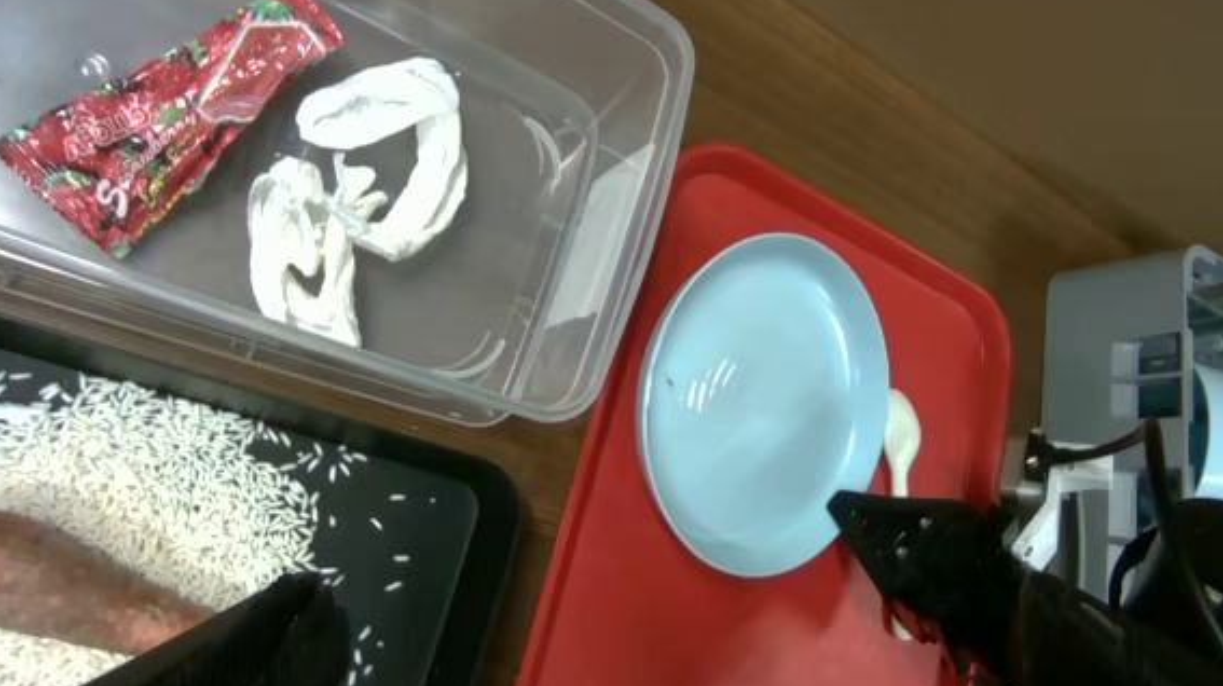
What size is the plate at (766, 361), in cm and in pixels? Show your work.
Physical size ~ 19.6 cm
Edge pixels: (763, 236), (763, 574)
Size in pixels = 574 - 236 = 338 px
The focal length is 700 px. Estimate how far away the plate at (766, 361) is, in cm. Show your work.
Depth = focal length * physical size / size in pixels = 700 * 19.6 / 338 = 40.6 cm
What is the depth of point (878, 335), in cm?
44.8
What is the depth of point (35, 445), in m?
0.26
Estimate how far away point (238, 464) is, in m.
0.29
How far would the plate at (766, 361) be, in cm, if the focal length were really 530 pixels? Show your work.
Depth = focal length * physical size / size in pixels = 530 * 19.6 / 338 = 30.7 cm
